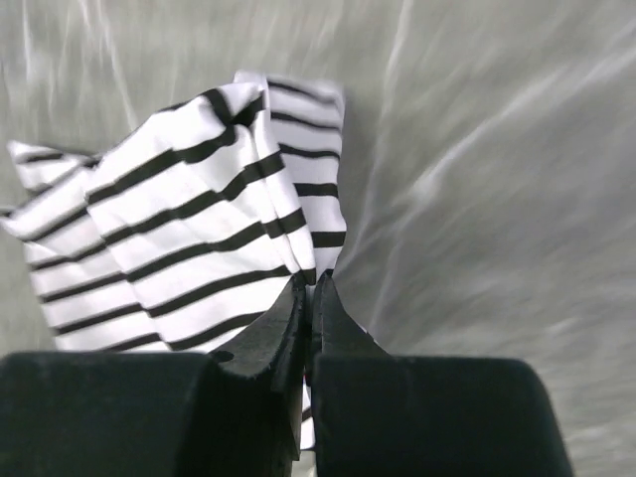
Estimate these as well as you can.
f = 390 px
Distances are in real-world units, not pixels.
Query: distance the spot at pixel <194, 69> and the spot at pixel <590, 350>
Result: 10.5 in.
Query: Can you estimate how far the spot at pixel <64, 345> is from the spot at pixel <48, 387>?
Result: 9.7 in.
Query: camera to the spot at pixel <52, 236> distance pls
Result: 8.7 in.
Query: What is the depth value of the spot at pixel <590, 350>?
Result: 8.4 in.
